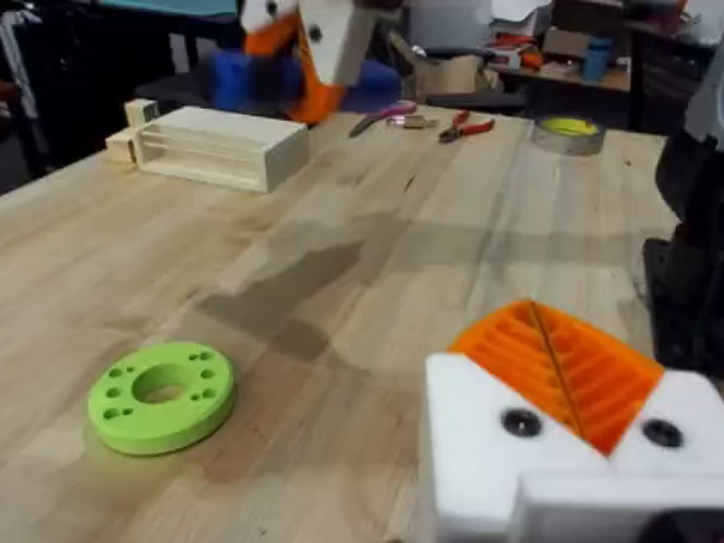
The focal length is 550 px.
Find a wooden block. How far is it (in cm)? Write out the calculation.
Location: (231, 150)
Opposite edges: (137, 136), (307, 161)
Size in the image = sqrt((307 - 137)^2 + (161 - 136)^2) = 172 px
Actual size: about 21.0 cm
Distance from the camera = focal length * actual size / size in the image = 550 * 21.0 / 172 = 67.2 cm
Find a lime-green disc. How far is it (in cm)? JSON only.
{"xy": [160, 394], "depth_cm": 37.3}
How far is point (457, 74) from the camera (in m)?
1.523
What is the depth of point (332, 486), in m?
0.322
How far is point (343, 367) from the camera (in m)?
0.408
